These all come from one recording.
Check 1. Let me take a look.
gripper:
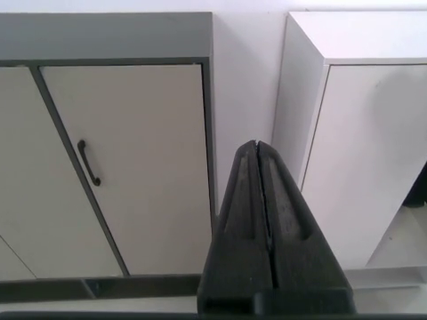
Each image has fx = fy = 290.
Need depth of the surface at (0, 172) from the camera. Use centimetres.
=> Maybe 55.6cm.
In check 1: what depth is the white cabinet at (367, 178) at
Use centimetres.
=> It's roughly 55.4cm from the lens.
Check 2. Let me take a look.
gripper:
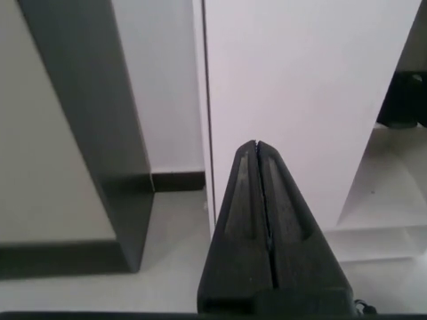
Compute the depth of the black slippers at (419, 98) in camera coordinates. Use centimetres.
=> About 49.9cm from the camera.
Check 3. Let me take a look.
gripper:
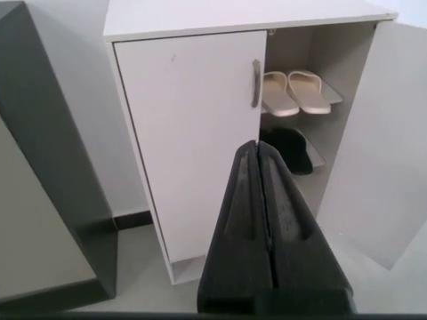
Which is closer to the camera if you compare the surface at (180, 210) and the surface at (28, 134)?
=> Pretty sure it's the surface at (28, 134).
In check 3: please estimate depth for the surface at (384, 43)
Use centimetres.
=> Somewhere near 50.4cm.
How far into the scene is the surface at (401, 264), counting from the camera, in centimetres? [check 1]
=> It's roughly 80.0cm from the lens.
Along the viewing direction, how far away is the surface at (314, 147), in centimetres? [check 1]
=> Somewhere near 49.8cm.
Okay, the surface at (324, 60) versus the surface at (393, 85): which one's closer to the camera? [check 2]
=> Closer: the surface at (324, 60)
